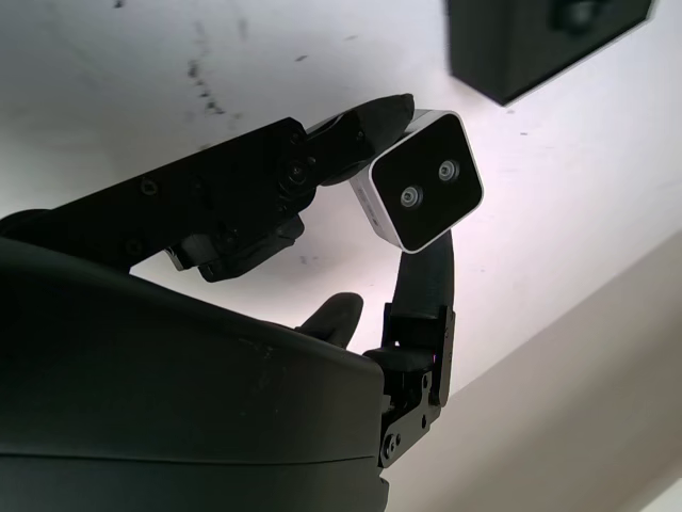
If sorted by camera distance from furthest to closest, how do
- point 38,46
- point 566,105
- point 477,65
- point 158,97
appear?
point 566,105, point 477,65, point 158,97, point 38,46

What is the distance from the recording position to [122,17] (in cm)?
12.8

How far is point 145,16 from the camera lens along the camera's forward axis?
0.131 meters

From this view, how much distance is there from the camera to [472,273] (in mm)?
401

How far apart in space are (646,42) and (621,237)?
1.170 feet

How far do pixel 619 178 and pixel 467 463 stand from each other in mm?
503

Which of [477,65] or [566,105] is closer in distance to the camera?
[477,65]

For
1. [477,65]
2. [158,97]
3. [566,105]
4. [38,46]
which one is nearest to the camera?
[38,46]

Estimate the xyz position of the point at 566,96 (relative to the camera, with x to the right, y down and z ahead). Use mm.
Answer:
(142, -105, 272)

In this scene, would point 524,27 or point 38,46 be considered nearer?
point 38,46

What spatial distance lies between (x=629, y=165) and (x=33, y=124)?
1.513 ft

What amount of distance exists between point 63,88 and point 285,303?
173 mm

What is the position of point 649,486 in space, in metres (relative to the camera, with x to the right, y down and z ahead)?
(0.429, 0.329, 0.595)

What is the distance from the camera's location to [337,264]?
0.274 metres

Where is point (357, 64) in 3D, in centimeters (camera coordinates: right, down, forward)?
(0.3, -8.3, 18.0)

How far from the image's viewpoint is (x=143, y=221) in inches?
2.86

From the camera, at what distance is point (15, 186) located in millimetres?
144

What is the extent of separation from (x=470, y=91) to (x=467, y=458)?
63.6cm

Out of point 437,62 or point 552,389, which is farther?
point 552,389

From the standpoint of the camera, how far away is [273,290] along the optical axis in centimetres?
26.0

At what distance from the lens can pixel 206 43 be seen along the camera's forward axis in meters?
0.144

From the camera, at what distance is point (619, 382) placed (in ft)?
2.249

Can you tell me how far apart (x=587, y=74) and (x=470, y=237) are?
13.9 centimetres
